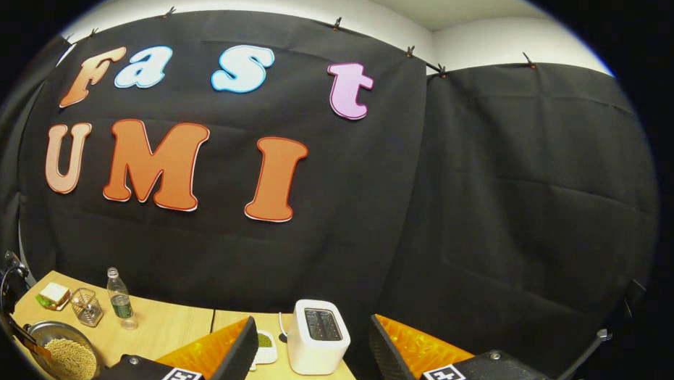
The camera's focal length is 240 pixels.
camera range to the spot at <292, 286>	0.88 m
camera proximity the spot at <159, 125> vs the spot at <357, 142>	the spot at <159, 125>
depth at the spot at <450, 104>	0.97 m
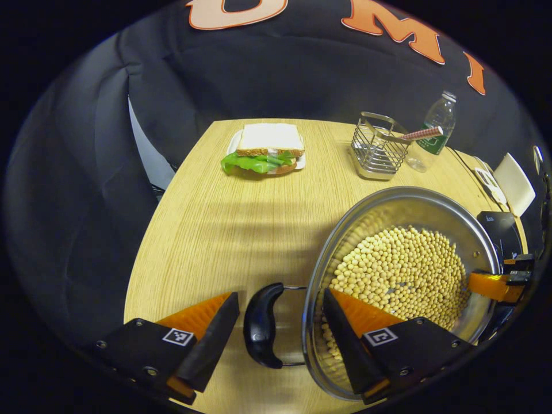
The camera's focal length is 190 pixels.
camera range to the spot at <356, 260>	0.19 m
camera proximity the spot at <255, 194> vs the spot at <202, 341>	the spot at <202, 341>
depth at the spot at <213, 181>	0.31 m
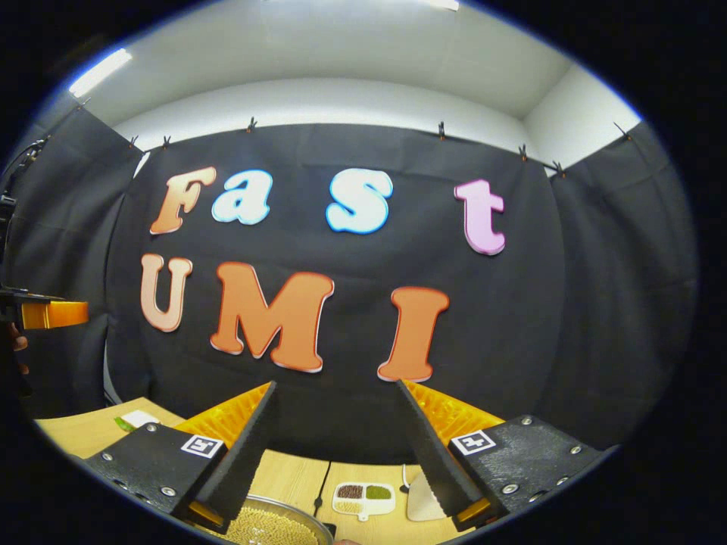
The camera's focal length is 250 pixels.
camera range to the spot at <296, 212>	0.63 m
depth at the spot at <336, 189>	0.65 m
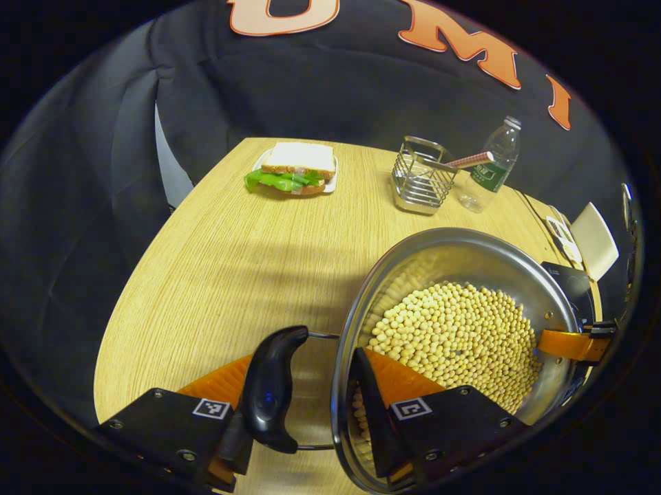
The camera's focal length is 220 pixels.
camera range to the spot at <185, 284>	0.20 m
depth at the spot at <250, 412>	0.06 m
